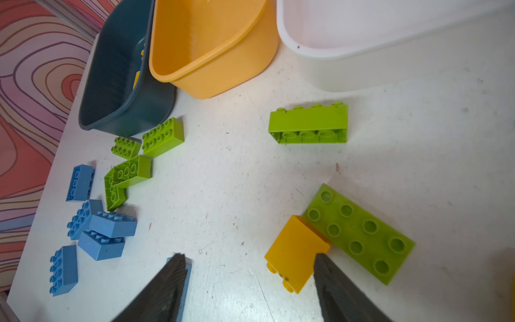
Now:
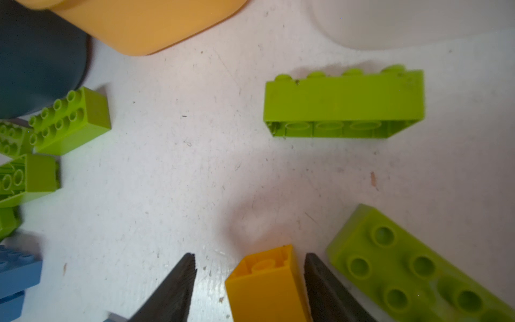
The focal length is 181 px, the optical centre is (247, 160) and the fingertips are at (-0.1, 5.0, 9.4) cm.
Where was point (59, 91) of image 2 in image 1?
[157, 119]
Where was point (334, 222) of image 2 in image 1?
[311, 194]
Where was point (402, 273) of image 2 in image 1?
[336, 215]
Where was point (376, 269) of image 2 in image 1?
[322, 214]
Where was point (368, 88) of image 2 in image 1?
[322, 113]
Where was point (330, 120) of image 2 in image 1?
[304, 130]
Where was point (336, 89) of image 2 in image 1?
[306, 114]
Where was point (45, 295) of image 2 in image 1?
[137, 243]
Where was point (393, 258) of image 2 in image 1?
[332, 208]
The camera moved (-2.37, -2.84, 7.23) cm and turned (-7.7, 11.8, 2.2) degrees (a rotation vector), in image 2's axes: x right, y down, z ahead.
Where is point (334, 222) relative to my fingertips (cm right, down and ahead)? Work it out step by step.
In image 1: (311, 194)
Lens distortion: small
With the camera's turn undone = (311, 194) rotated by (7.7, -11.8, -2.2) degrees = (271, 167)
Parallax in x = 271 − 334 = -63 px
Pixels from centre = 271 − 247 = 24 px
Depth = (focal length × move right − pixels from centre × move ahead) ÷ parallax = (181 × (-2.37) − 24 × 7.23) ÷ (-63) = (-428.97 − 173.52) ÷ (-63) = -602.49 ÷ (-63) = 9.6 cm
Right of the camera ≈ 4.6 cm
Down from the camera ≈ 3.1 cm
Offset = (right, down, depth) − fingertips = (4.6, 3.1, 9.6) − (-0.1, 5.0, 9.4) = (4.7, -1.9, 0.2) cm
Between the fingers? maybe
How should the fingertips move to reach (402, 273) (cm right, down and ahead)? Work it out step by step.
In image 1: (336, 215)
Lens distortion: small
With the camera's turn undone = (336, 215) rotated by (7.7, -11.8, -2.2) degrees = (293, 184)
Parallax in x = 293 − 402 = -109 px
Pixels from centre = 293 − 247 = 46 px
Depth = (focal length × move right − pixels from centre × move ahead) ÷ parallax = (181 × (-2.37) − 46 × 7.23) ÷ (-109) = (-428.97 − 332.58) ÷ (-109) = -761.55 ÷ (-109) = 7.0 cm
Right of the camera ≈ 6.0 cm
Down from the camera ≈ 4.1 cm
Offset = (right, down, depth) − fingertips = (6.0, 4.1, 7.0) − (-0.1, 5.0, 9.4) = (6.1, -0.9, -2.4) cm
Between the fingers? no
